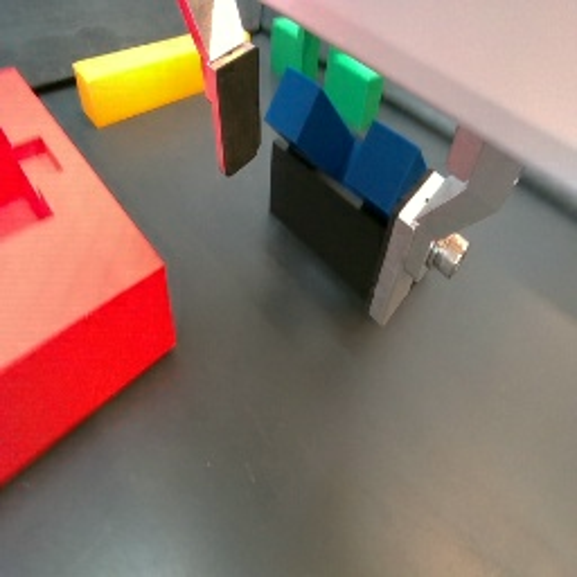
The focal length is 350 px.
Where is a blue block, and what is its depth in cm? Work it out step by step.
Position in the image: (298, 111)
Edges: (294, 144), (332, 106)
Apparent size = √((332 - 294)² + (144 - 106)²) = 54 px
Real size ≈ 3.4 cm
Distance = focal length · real size / apparent size = 350 · 3.4 / 54 = 22.0 cm
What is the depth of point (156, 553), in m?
0.16
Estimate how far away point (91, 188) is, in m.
0.21
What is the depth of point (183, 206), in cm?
29.6
